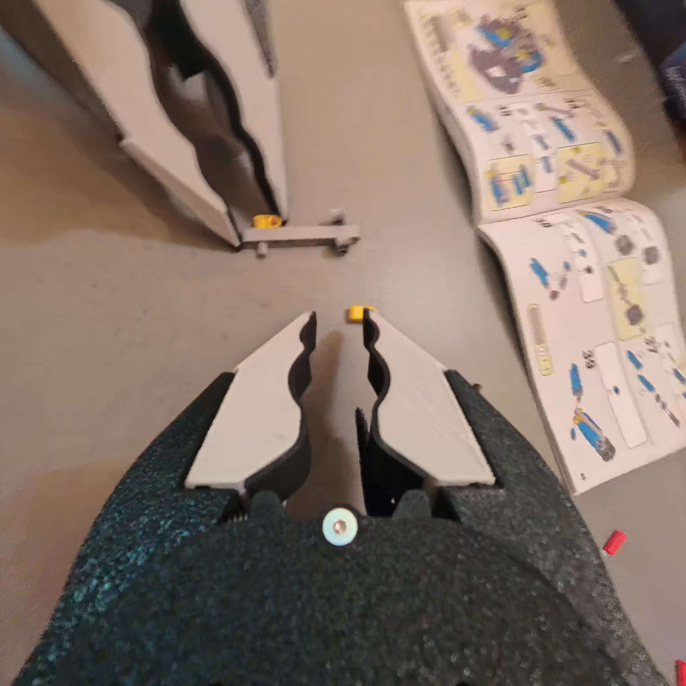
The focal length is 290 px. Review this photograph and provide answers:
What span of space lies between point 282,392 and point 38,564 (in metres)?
0.162

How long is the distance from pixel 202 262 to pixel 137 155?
0.185 feet

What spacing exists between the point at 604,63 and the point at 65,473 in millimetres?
475

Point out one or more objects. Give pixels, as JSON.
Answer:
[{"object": "loose yellow connector", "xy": [355, 313]}]

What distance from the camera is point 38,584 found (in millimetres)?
134

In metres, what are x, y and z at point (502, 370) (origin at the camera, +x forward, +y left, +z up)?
(0.188, -0.104, -0.018)

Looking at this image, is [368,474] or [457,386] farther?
[368,474]

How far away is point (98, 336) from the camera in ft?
0.506

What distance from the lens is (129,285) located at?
161 mm

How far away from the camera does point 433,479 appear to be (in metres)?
0.063

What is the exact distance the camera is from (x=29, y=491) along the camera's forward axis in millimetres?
139

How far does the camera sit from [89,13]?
0.327ft

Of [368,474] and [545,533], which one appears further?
[368,474]

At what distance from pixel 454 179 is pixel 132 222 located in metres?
0.209

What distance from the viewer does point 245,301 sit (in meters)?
0.169

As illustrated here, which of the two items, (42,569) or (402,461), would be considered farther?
(42,569)

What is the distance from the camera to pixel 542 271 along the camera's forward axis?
189 millimetres

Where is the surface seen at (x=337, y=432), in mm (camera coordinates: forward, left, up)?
(166, 3, -52)
